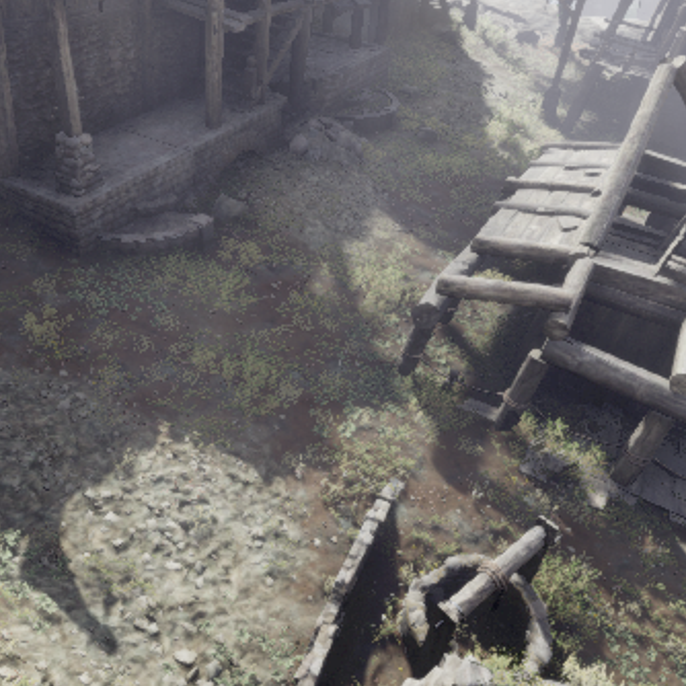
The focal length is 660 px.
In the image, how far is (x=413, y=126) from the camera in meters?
23.8

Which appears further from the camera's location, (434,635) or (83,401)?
(83,401)

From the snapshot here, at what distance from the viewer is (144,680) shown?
820cm

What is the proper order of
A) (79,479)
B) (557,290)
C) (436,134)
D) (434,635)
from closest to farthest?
1. (434,635)
2. (79,479)
3. (557,290)
4. (436,134)

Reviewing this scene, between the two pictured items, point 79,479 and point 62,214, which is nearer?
point 79,479

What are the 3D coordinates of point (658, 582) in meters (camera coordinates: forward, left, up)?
(11.43, -5.15, -3.93)

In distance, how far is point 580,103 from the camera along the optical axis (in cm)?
2683

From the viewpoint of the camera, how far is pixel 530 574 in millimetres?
9861

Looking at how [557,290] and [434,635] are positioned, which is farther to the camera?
[557,290]

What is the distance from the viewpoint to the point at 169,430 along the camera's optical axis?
37.8 ft

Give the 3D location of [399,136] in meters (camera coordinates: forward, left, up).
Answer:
(23.06, -1.91, 7.28)

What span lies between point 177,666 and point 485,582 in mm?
4100

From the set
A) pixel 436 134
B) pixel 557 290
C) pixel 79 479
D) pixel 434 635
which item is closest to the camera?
pixel 434 635

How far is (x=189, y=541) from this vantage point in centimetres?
1011

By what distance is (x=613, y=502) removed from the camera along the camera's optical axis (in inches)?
497

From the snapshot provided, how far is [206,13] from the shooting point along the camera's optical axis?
15.9 metres

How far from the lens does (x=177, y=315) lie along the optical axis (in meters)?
13.7

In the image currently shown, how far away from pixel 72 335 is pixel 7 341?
118 cm

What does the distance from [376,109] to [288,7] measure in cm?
564

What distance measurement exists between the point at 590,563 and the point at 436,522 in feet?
8.22

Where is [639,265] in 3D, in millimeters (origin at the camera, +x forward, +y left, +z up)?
(13662, -5911, 1573)

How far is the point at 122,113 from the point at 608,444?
46.8ft

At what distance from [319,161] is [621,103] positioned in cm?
1808
